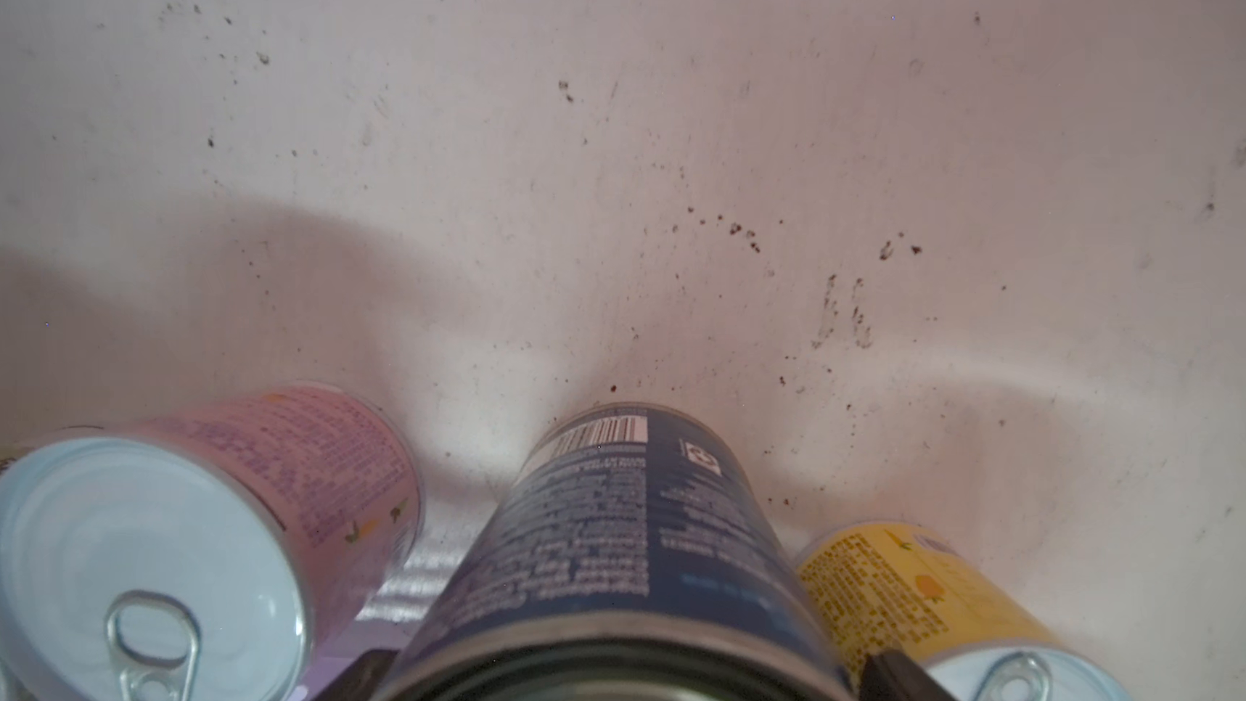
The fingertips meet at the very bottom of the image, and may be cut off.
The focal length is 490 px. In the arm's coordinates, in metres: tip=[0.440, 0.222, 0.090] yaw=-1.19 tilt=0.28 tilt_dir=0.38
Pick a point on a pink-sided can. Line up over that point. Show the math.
Pink-sided can: at (181, 546)
Where the gripper would land: (648, 517)
Offset right in the image ≈ -0.105 m
Offset up in the image ≈ 0.017 m (measured parallel to the ground, though from here the point appears below the landing spot)
Image right, in the arm's axes = (cos(yaw), sin(yaw)) = (cos(-1.19), sin(-1.19)) = (0.372, -0.928)
Image up, in the arm's axes = (-sin(yaw), cos(yaw)) = (0.928, 0.372)
Move = offset right * image right + offset up * image up = -0.105 * (0.372, -0.928) + 0.017 * (0.928, 0.372) = (-0.023, 0.104) m
Target = tip + move = (0.440, 0.222) + (-0.023, 0.104) = (0.417, 0.326) m
Length of the move = sqrt((-0.023)^2 + 0.104^2) = 0.107 m
Lined up before the move (within 0.02 m)? 0.107 >= 0.02, so no
